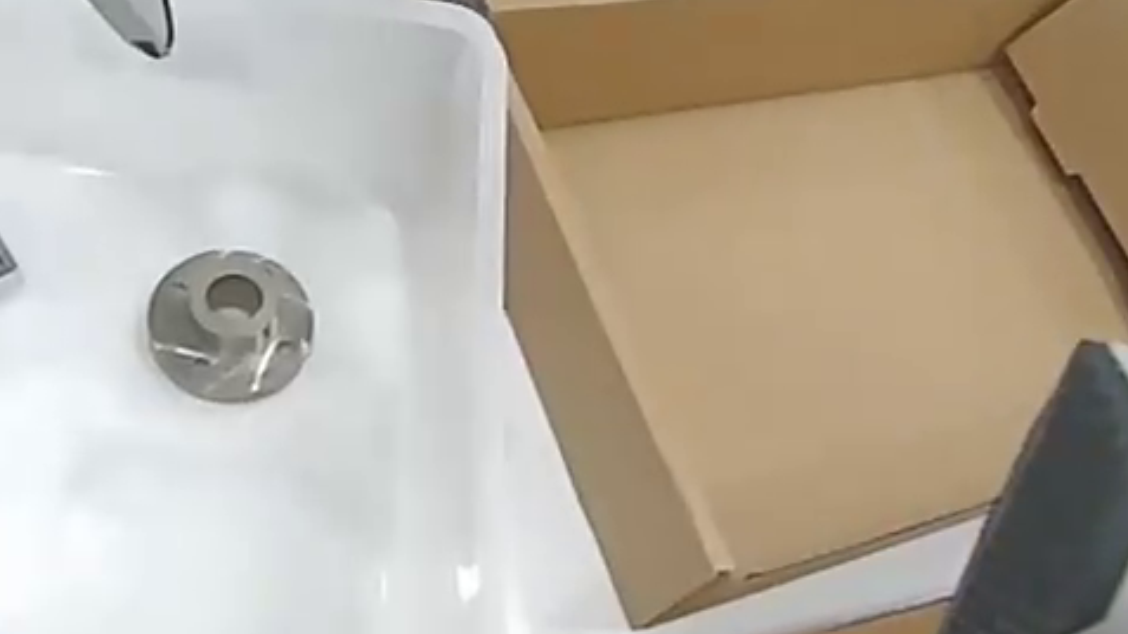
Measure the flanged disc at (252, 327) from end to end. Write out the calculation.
Real size: about 5.3 cm
Endpoints: (145, 327), (313, 327)
Size in pixels = 313 - 145 = 168 px
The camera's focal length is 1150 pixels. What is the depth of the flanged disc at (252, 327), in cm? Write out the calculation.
Distance = focal length * real size / size in pixels = 1150 * 5.3 / 168 = 36.3 cm
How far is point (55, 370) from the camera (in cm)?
36.1
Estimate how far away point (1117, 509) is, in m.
0.09
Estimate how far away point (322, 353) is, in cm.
38.7
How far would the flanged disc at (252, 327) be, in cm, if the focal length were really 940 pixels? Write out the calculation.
Distance = focal length * real size / size in pixels = 940 * 5.3 / 168 = 29.7 cm
